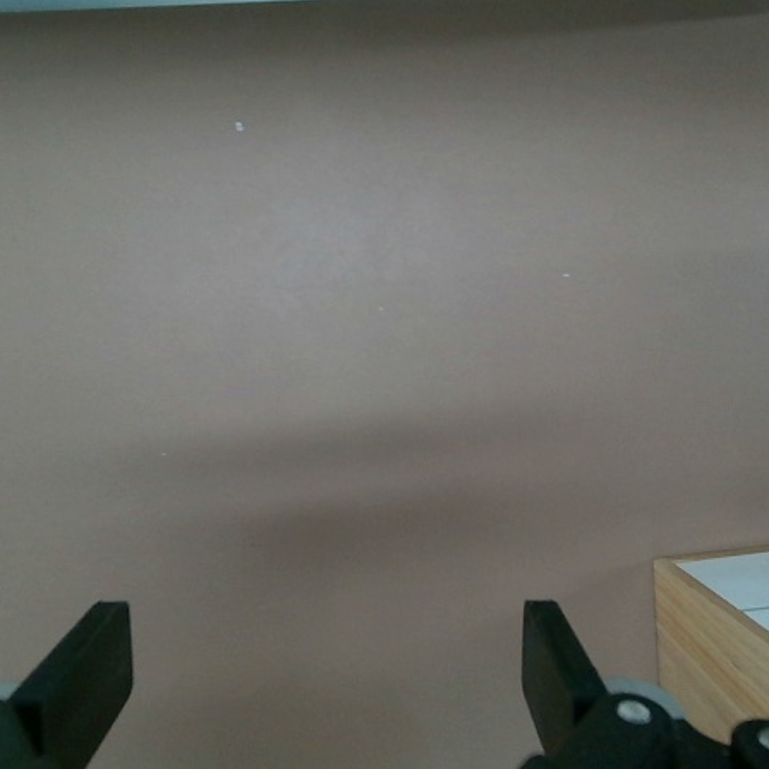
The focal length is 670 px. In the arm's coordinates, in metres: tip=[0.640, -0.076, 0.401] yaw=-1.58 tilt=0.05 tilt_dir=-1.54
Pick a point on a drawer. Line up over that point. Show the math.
Drawer: at (756, 639)
Going straight down, the gripper lands at: (336, 397)
Offset right in the picture ~ 0.284 m
Offset up in the picture ~ -0.154 m
Picture right, in the arm's axes = (cos(yaw), sin(yaw)) = (cos(-1.58), sin(-1.58)) = (-0.009, -1.000)
Picture up, in the arm's axes = (-sin(yaw), cos(yaw)) = (1.000, -0.009)
Move = offset right * picture right + offset up * picture up = 0.284 * (-0.009, -1.000) + (-0.154) * (1.000, -0.009) = (-0.157, -0.283) m
New position = tip + move = (0.640, -0.076) + (-0.157, -0.283) = (0.483, -0.359) m
Length of the move = sqrt((-0.157)**2 + (-0.283)**2) = 0.324 m
Lined up already (within 0.02 m)? 0.324 >= 0.02, so no
